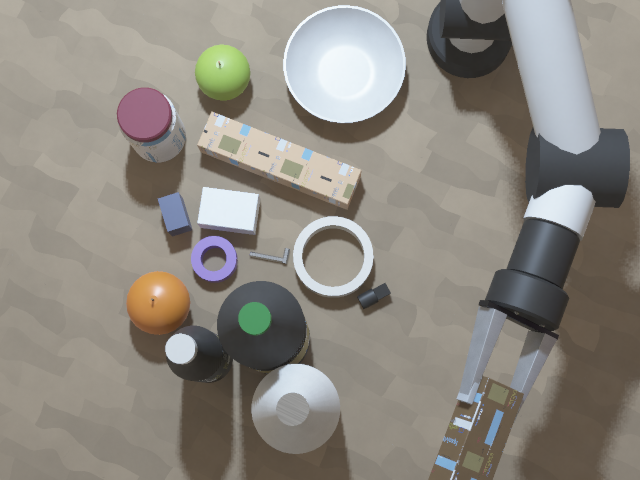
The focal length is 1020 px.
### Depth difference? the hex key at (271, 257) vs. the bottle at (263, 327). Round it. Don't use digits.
thirty-two centimetres

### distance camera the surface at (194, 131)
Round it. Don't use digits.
one hundred thirty centimetres

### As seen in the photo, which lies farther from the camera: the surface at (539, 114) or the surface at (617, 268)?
the surface at (617, 268)

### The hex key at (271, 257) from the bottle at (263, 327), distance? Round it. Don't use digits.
thirty-two centimetres

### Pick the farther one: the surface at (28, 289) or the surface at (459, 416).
the surface at (28, 289)

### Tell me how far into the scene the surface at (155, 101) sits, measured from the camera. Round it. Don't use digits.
one hundred nineteen centimetres

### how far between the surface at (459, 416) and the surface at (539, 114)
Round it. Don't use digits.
thirty-one centimetres

